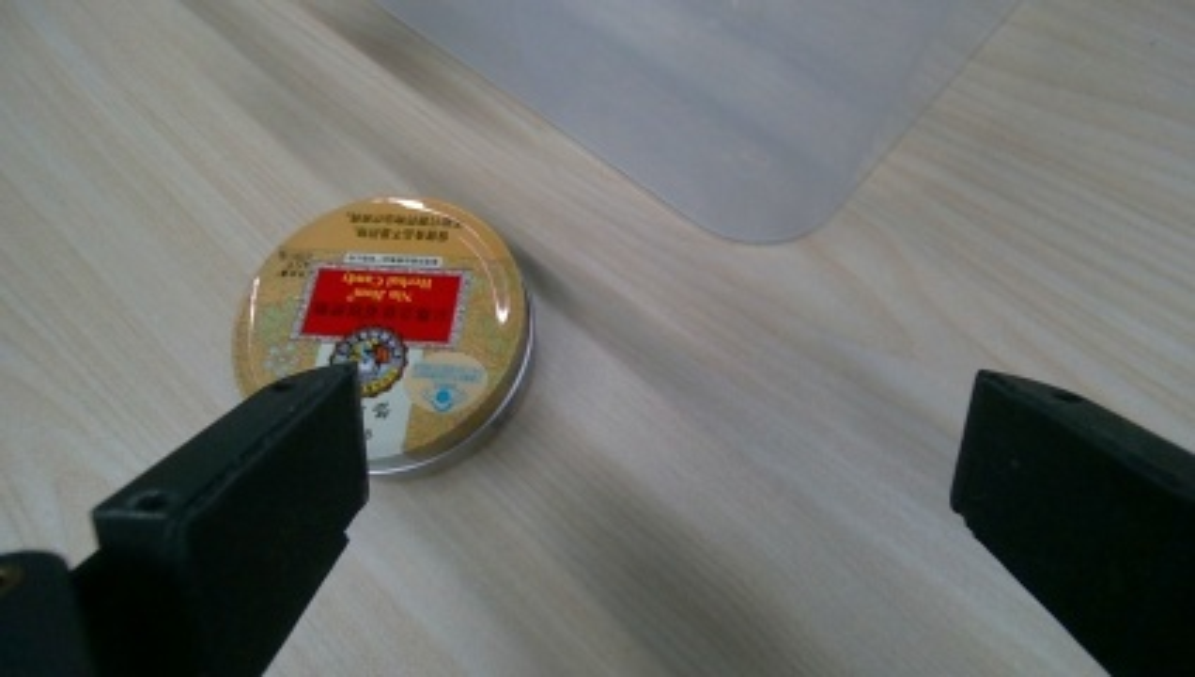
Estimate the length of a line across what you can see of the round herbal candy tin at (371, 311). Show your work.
Real size ≈ 7.1 cm
Edge pixels: (277, 252), (510, 400)
Size in pixels = √((510 − 277)² + (400 − 252)²) = 276 px
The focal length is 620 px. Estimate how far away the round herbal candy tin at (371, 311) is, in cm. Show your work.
Depth = focal length × real size ÷ size in pixels = 620 × 7.1 ÷ 276 = 15.9 cm
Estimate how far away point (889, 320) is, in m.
0.167
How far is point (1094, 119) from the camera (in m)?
0.193
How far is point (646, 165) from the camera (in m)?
0.190
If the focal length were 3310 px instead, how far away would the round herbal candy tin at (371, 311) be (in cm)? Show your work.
Depth = focal length × real size ÷ size in pixels = 3310 × 7.1 ÷ 276 = 85.1 cm
